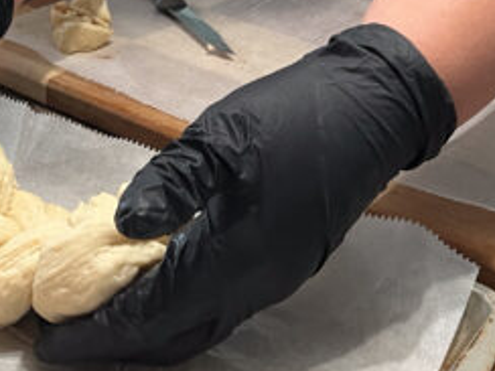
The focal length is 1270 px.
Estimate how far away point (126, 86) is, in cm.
77.6
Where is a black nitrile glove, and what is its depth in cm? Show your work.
Pixel: (260, 195)
Edges: (49, 361), (418, 53)
Apparent size = sqrt((418 - 49)^2 + (361 - 53)^2) = 481 px
Real size: about 21.1 cm
Depth = focal length * real size / apparent size = 1270 * 21.1 / 481 = 55.7 cm
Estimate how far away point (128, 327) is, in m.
0.541
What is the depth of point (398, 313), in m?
0.576
